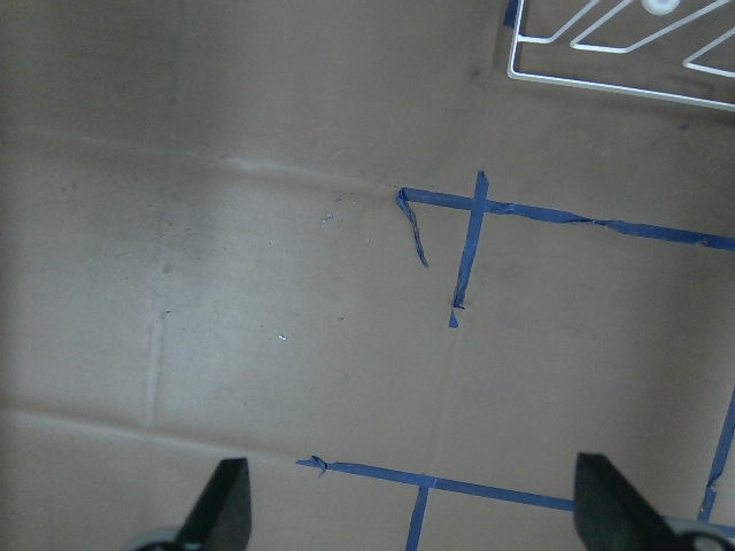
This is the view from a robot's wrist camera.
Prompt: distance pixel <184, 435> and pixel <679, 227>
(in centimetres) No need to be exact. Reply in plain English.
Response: The vector from pixel <184, 435> to pixel <679, 227> has a length of 45 centimeters.

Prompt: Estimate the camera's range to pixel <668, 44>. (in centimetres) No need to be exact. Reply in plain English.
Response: Pixel <668, 44> lies at roughly 40 centimeters from the camera.

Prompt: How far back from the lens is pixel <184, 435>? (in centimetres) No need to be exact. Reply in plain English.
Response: Pixel <184, 435> is at a depth of 47 centimeters.

